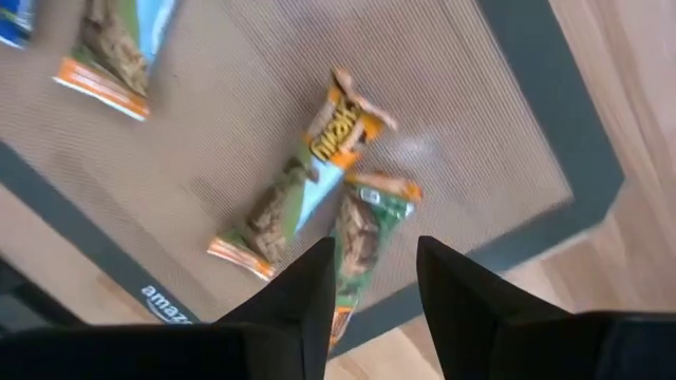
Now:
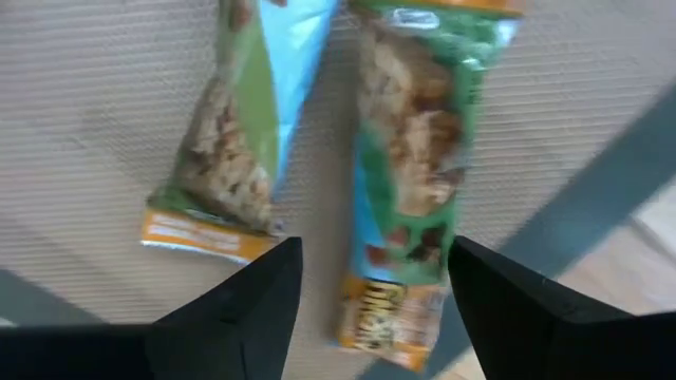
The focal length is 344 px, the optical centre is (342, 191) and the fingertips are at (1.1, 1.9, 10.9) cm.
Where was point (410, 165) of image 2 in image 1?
[350, 255]
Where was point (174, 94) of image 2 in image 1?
[242, 178]
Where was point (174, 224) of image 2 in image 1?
[227, 247]
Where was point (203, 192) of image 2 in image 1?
[251, 240]
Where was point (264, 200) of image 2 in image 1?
[279, 251]
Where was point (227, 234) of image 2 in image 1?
[252, 258]
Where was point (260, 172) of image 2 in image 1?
[282, 240]
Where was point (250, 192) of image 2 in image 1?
[274, 247]
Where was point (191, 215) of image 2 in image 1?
[238, 246]
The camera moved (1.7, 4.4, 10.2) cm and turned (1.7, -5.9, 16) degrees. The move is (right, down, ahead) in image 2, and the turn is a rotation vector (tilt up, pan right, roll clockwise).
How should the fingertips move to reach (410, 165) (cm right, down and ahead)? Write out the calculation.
In image 1: (350, 255)
Lens distortion: small
Without the rotation = (350, 255) rotated by (-1.7, 5.9, -16) degrees = (404, 256)
Parallax in y = 256 - 165 = 91 px
Pixels from centre = 256 - 191 = 65 px
Depth = (focal length · move down - pixels from centre · move ahead) / parallax = (344 · 4.4 - 65 · 10.2) / 91 = (1513.6 - 663) / 91 = 850.6 / 91 = 9.3 cm
Right of the camera = (x - centre x) · depth / focal length = (410 - 342) · 9.3 / 344 = 1.8 cm
Down from the camera = (y - centre y) · depth / focal length = (165 - 191) · 9.3 / 344 = -0.7 cm
From the fingertips = (right, down, depth) - fingertips = (1.8, -0.7, 9.3) - (1.1, 1.9, 10.9) = (0.7, -2.6, -1.6) cm
Between the fingers? no
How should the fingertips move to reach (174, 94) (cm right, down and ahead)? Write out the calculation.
In image 1: (242, 178)
Lens distortion: small
Without the rotation = (242, 178) rotated by (-1.7, 5.9, -16) degrees = (281, 211)
Parallax in y = 211 - 94 = 117 px
Pixels from centre = 211 - 191 = 20 px
Depth = (focal length · move down - pixels from centre · move ahead) / parallax = (344 · 4.4 - 20 · 10.2) / 117 = (1513.6 - 204) / 117 = 1309.6 / 117 = 11.2 cm
Right of the camera = (x - centre x) · depth / focal length = (174 - 342) · 11.2 / 344 = -5.5 cm
Down from the camera = (y - centre y) · depth / focal length = (94 - 191) · 11.2 / 344 = -3.2 cm
From the fingertips = (right, down, depth) - fingertips = (-5.5, -3.2, 11.2) - (1.1, 1.9, 10.9) = (-6.6, -5.1, 0.3) cm
Between the fingers? no
